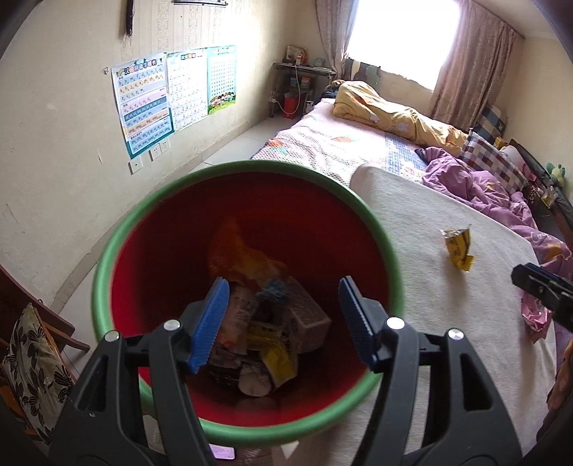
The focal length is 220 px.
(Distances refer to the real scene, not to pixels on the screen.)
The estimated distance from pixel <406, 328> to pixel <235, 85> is 206cm.
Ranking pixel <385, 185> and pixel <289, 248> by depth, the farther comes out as pixel <385, 185>.
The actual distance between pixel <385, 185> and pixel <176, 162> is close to 148cm.
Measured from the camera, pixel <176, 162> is 140cm away.
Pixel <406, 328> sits 7cm from the camera.
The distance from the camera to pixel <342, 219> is 21cm.
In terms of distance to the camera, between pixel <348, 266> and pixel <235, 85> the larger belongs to pixel <235, 85>.
